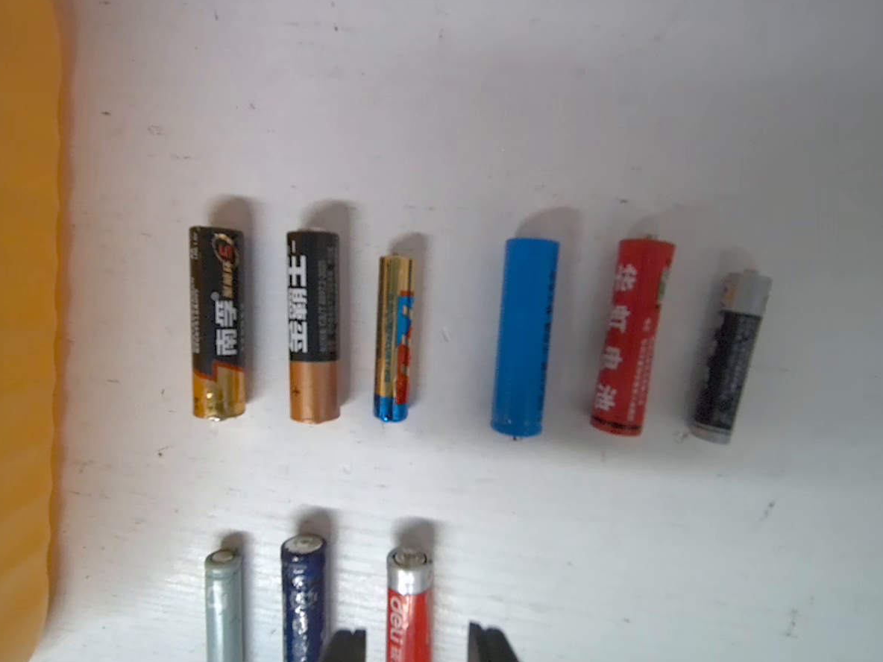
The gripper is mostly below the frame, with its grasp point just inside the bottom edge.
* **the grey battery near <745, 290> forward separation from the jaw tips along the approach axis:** 6.1 cm.
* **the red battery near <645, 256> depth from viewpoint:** 12.4 cm.
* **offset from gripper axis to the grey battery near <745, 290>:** Right: 8.5 cm, then up: 4.8 cm.
